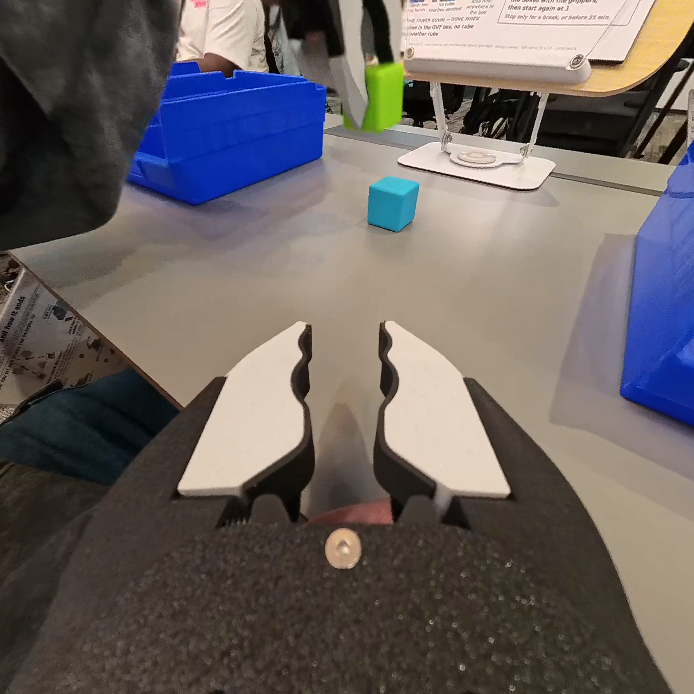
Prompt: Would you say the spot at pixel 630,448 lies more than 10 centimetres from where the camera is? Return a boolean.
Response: True

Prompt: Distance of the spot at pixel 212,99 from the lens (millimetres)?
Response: Somewhere near 322 millimetres.

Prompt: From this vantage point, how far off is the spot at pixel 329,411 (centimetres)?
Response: Close to 17.4 centimetres.

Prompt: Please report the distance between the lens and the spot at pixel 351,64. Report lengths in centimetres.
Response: The spot at pixel 351,64 sits about 22.3 centimetres away.

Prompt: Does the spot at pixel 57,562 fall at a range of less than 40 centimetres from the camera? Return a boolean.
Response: True

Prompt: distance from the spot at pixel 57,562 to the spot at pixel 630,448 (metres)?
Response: They're about 0.350 metres apart.

